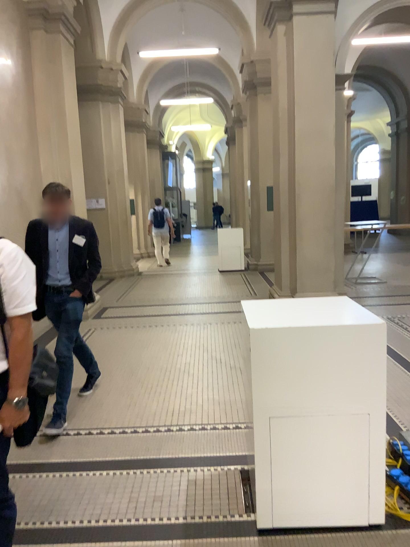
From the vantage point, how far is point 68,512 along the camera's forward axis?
2.33 meters

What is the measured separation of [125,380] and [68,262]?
125cm

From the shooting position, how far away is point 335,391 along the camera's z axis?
206 centimetres

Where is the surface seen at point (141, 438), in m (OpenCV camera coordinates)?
(-0.42, 1.14, 3.06)

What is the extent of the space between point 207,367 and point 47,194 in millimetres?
2128

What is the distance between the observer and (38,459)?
281 centimetres

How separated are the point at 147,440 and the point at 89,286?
123cm

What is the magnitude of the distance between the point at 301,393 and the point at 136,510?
1.07 m

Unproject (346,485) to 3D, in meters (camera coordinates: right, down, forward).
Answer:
(0.66, 1.01, 2.12)

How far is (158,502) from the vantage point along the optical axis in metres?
2.39

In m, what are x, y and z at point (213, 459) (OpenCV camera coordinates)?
(0.06, 1.17, 2.78)

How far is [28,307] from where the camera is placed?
174cm

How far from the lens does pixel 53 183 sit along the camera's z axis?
3312 millimetres

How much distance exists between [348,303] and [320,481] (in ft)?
2.81

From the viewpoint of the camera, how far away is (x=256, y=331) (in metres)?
2.06

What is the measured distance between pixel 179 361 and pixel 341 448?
2543mm

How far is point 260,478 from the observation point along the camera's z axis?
2.15 meters

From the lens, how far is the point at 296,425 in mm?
2088
